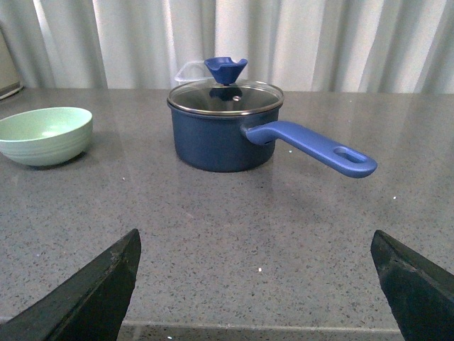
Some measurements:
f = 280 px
What left-right shift would put the TCP in line with the long blue handle at pixel [336, 155], in inches? 3.3 to the right
Say whether the arm needs to shift left or right to align with the green bowl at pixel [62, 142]. left
What's the approach distance from the fingertips to the green bowl, in inches? Number only. 10.8
Along the approach vector, what's the offset from the TCP to the long blue handle at pixel [336, 155], in inches? Number only. 5.4
Please report the left/right offset of the dark navy saucepan from the gripper. Measure in inches. 0.3 to the left
